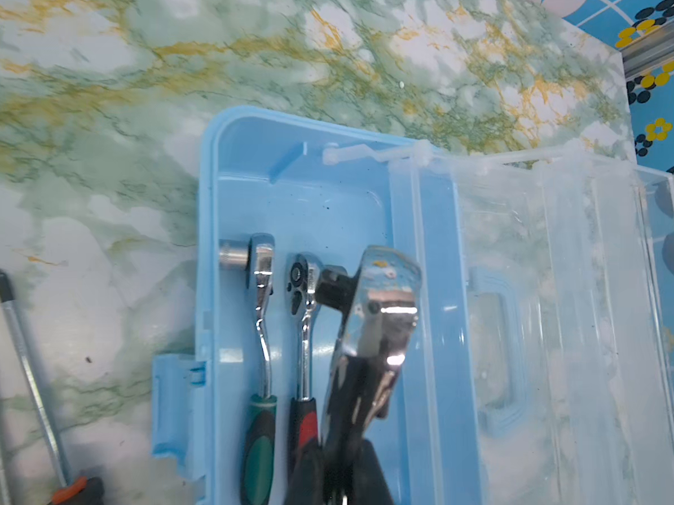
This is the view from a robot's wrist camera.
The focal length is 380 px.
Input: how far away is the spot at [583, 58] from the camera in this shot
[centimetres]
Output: It's 48.4 cm away.
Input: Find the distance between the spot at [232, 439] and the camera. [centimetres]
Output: Approximately 22.2 cm.
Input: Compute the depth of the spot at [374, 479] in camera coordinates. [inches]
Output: It's about 3.1 in away.
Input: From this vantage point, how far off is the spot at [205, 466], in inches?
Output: Approximately 6.0 in.
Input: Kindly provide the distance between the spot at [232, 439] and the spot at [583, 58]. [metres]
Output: Approximately 0.568 m.
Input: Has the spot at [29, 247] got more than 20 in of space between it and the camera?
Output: No
